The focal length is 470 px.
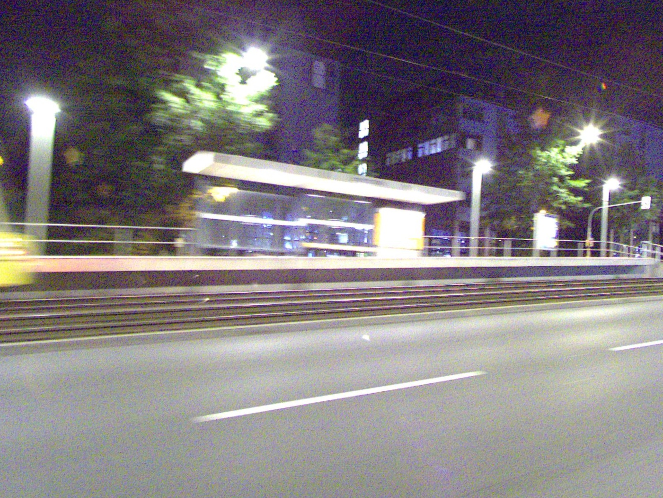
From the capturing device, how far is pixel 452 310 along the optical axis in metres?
9.44

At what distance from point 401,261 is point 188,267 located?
25.0ft

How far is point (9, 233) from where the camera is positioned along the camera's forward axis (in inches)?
374

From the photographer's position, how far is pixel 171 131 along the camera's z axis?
22.7m

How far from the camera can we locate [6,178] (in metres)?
11.0

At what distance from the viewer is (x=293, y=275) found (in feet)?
52.6

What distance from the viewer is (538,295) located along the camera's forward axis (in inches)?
492

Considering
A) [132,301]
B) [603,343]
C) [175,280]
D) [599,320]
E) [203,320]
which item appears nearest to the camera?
[603,343]

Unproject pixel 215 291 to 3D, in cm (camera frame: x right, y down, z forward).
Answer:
(-330, 115, 1330)

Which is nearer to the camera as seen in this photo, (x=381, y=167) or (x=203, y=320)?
(x=203, y=320)

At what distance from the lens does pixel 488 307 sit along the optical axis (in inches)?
395

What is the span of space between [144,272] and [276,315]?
665cm

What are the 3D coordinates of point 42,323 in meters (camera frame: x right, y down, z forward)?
(-4.93, 1.22, 8.03)

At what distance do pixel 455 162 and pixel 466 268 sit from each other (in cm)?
3714

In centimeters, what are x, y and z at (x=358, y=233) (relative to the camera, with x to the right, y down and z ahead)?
(391, -210, 6627)

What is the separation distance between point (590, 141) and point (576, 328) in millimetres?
74576

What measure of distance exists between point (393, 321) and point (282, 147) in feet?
125

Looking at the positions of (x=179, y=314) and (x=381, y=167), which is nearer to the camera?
(x=179, y=314)

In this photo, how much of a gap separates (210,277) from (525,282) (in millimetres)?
11472

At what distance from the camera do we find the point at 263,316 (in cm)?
858

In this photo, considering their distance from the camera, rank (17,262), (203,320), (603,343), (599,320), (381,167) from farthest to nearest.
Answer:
(381,167), (17,262), (599,320), (203,320), (603,343)

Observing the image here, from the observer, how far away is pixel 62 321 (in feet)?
23.1

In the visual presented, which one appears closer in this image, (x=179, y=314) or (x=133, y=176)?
(x=179, y=314)
